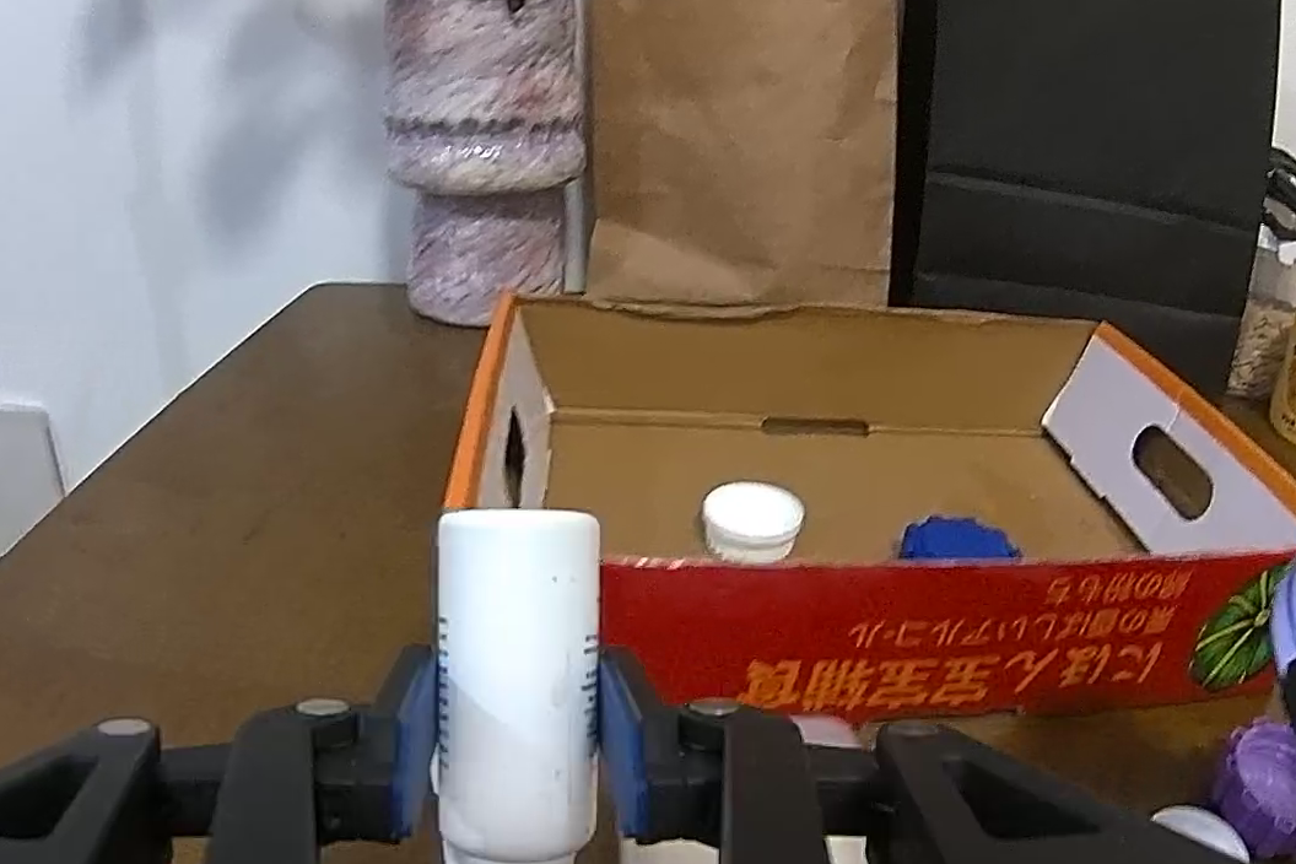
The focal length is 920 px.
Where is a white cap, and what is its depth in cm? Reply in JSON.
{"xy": [751, 520], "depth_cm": 36.6}
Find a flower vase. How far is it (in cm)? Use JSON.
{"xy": [484, 140], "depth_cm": 54.5}
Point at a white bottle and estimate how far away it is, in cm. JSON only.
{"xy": [518, 680], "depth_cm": 13.8}
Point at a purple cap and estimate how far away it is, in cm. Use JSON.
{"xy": [1276, 772], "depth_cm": 20.8}
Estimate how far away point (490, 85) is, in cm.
52.9
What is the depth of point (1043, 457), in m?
0.443
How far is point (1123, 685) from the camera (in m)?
0.265
